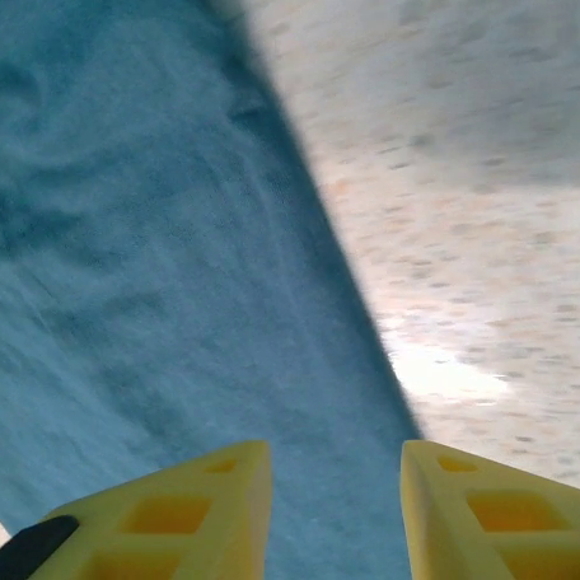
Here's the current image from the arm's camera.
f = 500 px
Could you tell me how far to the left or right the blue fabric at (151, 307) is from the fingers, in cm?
left: 6.4 centimetres
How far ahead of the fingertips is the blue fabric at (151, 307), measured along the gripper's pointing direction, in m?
around 0.085 metres
